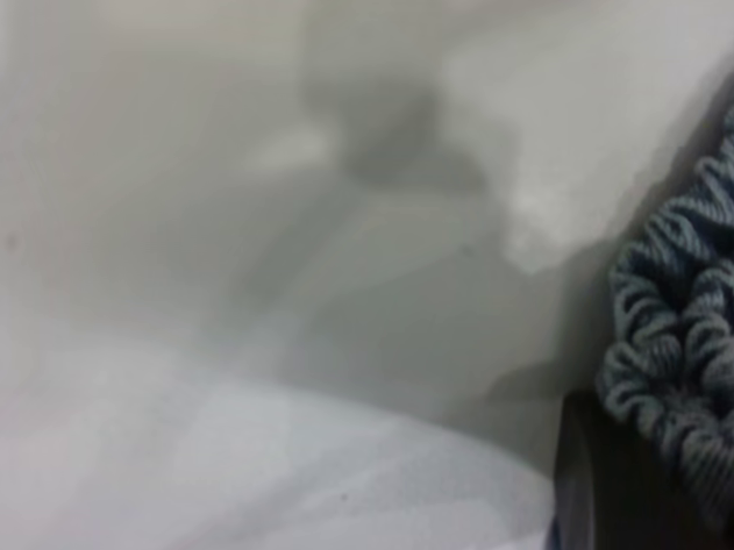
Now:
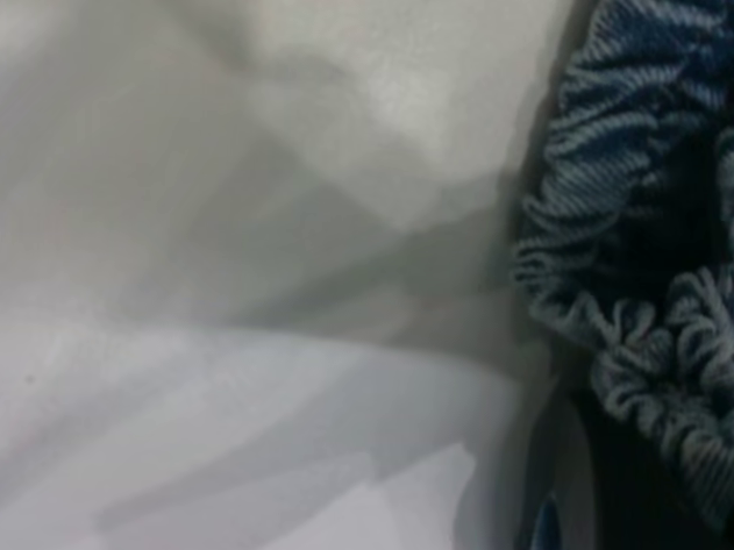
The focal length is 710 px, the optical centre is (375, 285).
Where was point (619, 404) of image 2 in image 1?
on the gripper
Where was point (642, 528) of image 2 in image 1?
on the gripper
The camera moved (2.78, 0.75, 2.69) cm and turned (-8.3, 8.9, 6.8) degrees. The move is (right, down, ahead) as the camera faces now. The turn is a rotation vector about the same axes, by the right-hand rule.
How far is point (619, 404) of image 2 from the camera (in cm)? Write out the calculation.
In image 1: it moves with the camera, so can't triangulate
Depth by eye: about 12.1 cm
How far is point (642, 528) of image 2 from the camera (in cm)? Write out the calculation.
In image 1: it moves with the camera, so can't triangulate
Depth by eye: about 8.6 cm
